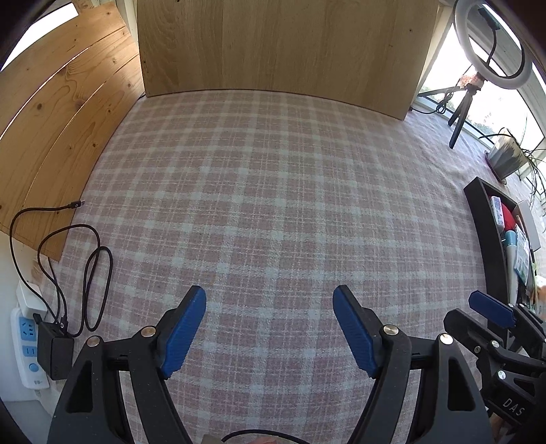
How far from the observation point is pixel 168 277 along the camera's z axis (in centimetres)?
19.1

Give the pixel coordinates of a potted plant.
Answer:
[508,155]

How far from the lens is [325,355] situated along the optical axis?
6.79 inches

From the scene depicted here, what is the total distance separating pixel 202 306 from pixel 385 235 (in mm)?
220

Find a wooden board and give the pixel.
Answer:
(283, 48)

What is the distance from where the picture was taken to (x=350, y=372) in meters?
0.17

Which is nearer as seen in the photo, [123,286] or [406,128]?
[123,286]

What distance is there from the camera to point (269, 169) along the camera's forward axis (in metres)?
0.25

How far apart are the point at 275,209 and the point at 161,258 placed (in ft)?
0.44

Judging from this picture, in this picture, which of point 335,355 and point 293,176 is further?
point 293,176

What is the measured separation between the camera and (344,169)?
10.36 inches

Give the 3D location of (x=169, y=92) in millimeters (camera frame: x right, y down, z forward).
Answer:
(-200, -273, 311)

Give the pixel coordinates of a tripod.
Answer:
[470, 89]

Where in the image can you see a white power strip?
(29, 348)

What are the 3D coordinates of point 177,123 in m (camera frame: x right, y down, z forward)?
(-0.147, -0.169, 0.279)

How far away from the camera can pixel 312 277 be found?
203 mm

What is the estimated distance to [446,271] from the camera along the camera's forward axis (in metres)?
0.22

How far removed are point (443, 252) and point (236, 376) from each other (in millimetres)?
307

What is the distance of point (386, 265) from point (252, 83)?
36.3 centimetres

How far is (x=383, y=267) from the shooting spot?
0.21 m

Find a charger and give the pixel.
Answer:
[55, 352]
